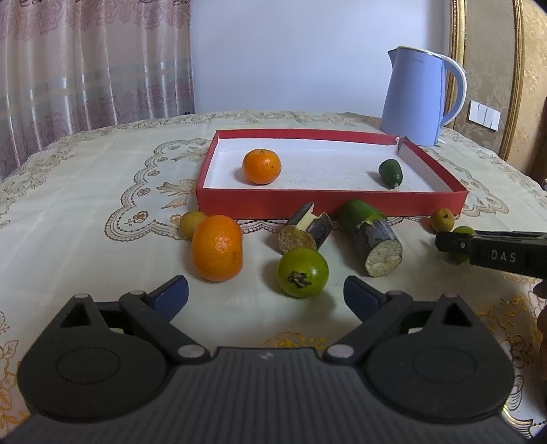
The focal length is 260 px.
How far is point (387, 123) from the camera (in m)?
0.53
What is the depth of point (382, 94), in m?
0.98
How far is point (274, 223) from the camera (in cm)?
23.2
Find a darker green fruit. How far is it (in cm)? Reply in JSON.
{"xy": [390, 170], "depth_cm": 29.4}
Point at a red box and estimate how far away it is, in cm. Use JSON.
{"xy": [327, 168], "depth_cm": 33.2}
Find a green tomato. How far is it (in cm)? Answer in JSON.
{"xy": [303, 270], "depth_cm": 15.1}
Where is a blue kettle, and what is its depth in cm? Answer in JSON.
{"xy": [413, 113], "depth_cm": 46.9}
